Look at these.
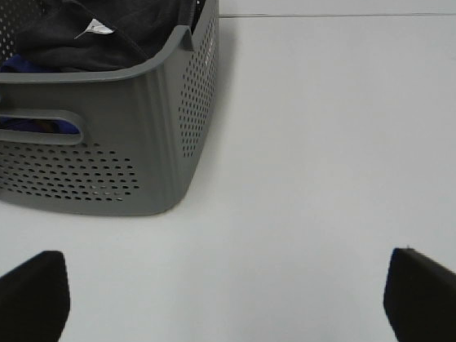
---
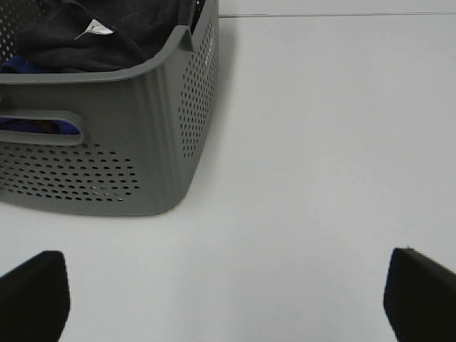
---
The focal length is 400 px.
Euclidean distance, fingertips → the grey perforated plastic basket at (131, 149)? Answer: ~23.7cm
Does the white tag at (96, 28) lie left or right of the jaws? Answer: left
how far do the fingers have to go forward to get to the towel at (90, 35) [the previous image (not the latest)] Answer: ~34.6cm
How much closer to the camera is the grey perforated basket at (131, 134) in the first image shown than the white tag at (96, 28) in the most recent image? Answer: 9.4cm
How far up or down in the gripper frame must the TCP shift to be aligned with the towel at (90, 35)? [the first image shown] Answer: up by 5.6cm
